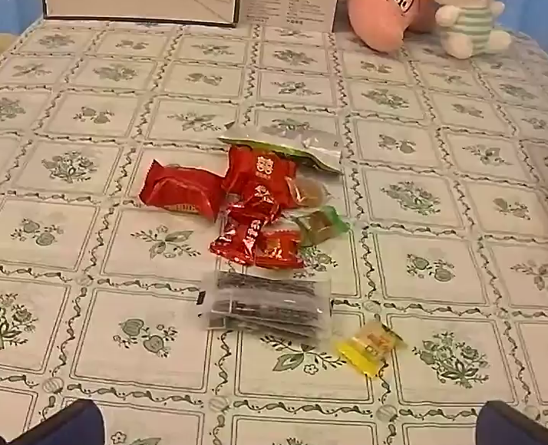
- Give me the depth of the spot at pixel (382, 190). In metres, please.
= 0.500
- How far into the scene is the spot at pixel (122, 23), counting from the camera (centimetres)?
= 72.4
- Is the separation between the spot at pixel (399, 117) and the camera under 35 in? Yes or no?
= Yes.
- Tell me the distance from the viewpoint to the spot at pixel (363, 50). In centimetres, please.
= 73.5
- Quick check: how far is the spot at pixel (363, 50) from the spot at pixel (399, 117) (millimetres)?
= 179
